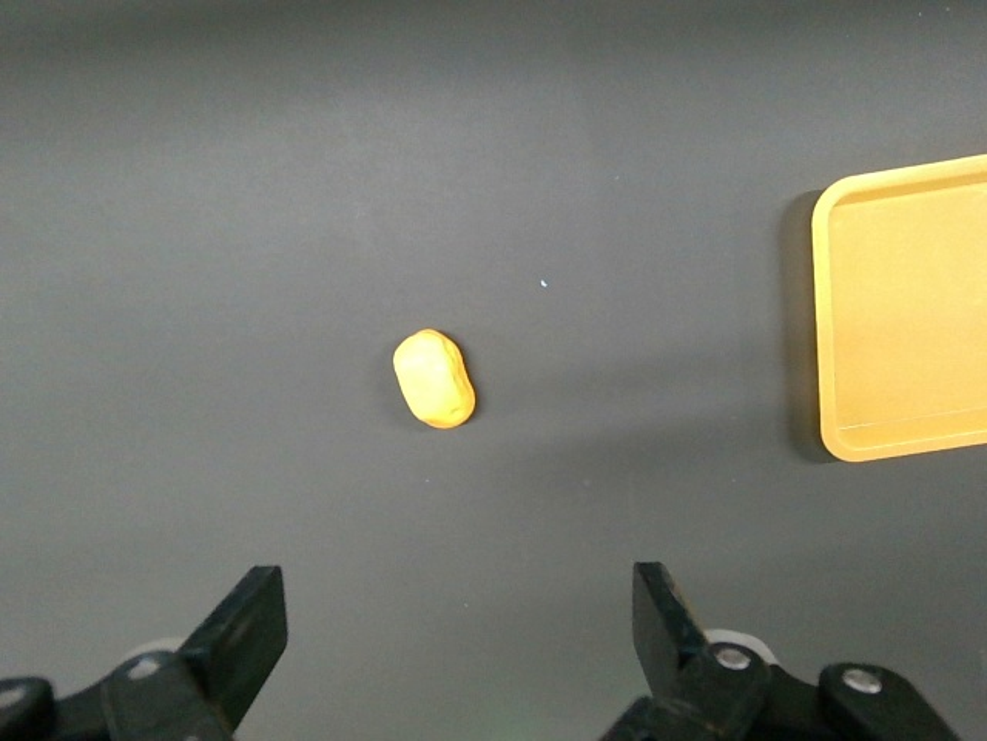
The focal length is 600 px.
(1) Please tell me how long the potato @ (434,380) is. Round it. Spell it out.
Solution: nine centimetres
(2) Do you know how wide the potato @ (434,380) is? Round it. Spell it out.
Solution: six centimetres
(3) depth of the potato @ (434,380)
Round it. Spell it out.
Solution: fifty-three centimetres
